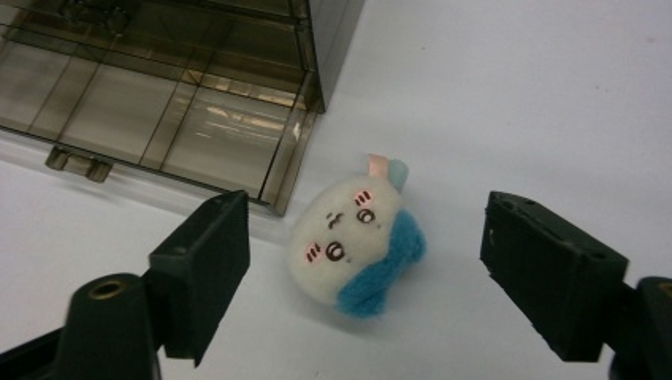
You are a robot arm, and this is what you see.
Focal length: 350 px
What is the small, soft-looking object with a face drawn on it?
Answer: It is a small plush toy.
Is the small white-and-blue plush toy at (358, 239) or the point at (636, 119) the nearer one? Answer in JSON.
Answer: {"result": "small white-and-blue plush toy at (358, 239)"}
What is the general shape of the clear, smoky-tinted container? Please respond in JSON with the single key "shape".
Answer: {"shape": "rectangular"}
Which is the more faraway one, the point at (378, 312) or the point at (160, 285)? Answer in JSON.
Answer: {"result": "point at (378, 312)"}
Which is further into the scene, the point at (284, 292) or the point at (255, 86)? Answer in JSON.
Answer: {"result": "point at (255, 86)"}
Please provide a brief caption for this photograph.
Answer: Plush toy between black gripper fingers
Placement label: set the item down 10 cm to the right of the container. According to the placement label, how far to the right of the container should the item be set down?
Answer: 10 cm
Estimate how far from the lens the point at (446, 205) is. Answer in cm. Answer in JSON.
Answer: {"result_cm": 18.3}
